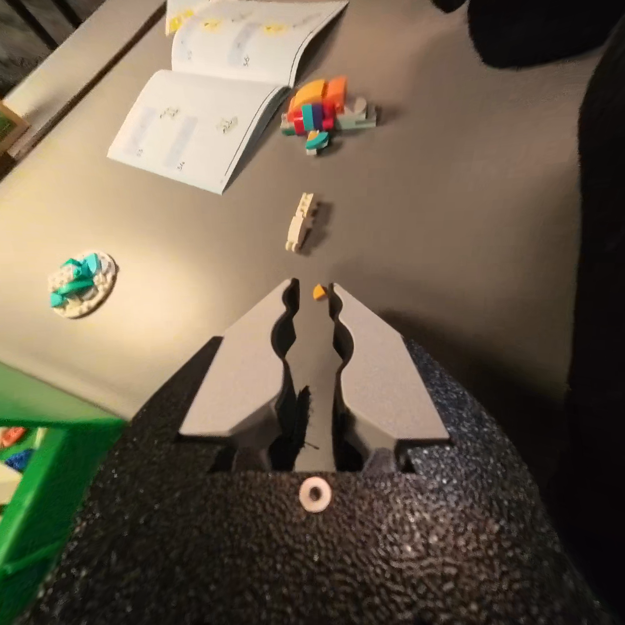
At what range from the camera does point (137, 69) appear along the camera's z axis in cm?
33.2

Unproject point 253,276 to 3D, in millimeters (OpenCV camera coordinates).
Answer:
(-44, -27, 195)

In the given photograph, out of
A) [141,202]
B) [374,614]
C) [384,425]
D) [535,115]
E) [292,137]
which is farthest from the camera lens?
[141,202]

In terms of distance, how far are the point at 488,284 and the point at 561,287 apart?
0.117 ft

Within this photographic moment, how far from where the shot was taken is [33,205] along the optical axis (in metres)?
0.292

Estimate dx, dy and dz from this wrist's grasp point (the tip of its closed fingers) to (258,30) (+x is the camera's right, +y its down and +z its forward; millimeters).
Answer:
(-55, -272, 114)

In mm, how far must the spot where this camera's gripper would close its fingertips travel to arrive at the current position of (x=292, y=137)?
160

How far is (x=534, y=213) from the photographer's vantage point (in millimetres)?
161

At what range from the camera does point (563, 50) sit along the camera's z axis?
18.6 cm

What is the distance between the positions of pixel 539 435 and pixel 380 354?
107 millimetres

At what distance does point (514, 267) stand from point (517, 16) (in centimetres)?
19.4

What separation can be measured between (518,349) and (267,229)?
0.180m

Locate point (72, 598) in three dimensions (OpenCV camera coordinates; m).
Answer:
(-0.036, 0.043, 0.040)

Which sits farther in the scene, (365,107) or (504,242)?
(365,107)

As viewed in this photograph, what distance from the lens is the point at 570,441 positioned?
0.124 m

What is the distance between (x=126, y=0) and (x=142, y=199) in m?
0.424

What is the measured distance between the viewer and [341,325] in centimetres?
10.2

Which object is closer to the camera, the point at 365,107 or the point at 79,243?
the point at 365,107

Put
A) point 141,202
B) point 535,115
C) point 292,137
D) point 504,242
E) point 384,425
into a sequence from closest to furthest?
1. point 384,425
2. point 504,242
3. point 535,115
4. point 292,137
5. point 141,202

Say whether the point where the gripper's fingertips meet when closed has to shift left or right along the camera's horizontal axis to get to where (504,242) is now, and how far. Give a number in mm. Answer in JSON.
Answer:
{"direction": "right", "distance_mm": 117}

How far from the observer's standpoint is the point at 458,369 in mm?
145

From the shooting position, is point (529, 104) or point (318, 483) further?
point (529, 104)

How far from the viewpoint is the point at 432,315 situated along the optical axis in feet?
0.514

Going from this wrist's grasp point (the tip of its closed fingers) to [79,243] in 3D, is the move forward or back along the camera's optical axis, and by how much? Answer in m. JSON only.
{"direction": "forward", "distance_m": 0.101}

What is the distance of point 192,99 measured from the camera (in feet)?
0.867

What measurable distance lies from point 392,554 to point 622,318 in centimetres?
14.0

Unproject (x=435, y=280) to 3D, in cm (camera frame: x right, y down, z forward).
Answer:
(7.6, -2.0, 16.3)
